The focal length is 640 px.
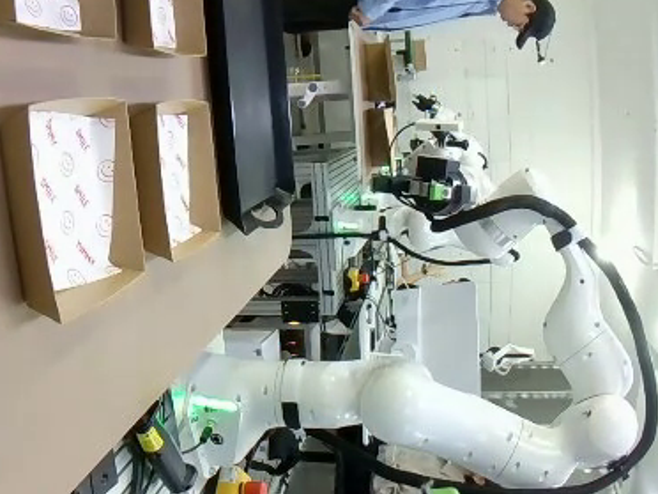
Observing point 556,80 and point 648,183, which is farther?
point 556,80

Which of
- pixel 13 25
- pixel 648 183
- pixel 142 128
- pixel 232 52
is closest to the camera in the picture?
pixel 13 25

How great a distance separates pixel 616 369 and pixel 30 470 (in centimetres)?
83.7

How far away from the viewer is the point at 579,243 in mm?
935

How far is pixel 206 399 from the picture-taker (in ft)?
3.26

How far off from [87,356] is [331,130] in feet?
8.28

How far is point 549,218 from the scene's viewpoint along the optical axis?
3.088ft

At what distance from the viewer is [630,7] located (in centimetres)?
400.1

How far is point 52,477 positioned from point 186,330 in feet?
0.92

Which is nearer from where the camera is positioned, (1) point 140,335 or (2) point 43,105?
(2) point 43,105

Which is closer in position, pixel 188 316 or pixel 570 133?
pixel 188 316

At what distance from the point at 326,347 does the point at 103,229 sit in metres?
2.60

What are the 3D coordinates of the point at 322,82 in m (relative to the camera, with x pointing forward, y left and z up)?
(2.830, 0.020, 0.742)

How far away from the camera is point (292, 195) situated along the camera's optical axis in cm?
103.6

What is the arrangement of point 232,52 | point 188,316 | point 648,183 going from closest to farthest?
point 188,316 → point 232,52 → point 648,183

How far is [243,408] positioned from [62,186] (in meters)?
0.63

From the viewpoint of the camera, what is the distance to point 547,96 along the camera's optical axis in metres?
4.55

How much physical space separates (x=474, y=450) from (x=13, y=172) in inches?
30.22

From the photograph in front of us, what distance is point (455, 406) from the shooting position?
92.7 centimetres

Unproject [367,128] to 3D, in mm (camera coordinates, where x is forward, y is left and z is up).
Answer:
(2694, -166, 503)

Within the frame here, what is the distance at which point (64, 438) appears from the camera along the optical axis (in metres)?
0.43

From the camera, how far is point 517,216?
0.96 metres

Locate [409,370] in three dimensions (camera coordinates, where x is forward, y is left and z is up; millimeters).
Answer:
(976, -127, -190)
